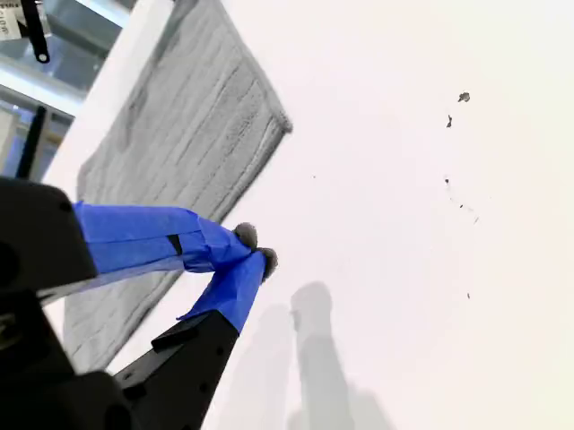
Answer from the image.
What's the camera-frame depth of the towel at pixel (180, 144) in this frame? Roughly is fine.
32 centimetres.
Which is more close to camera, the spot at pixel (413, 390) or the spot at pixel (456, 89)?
The spot at pixel (413, 390).
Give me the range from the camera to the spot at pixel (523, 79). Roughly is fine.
12 centimetres.
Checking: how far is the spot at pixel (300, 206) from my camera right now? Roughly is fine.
19 centimetres.
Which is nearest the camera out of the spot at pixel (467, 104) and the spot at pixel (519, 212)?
The spot at pixel (519, 212).
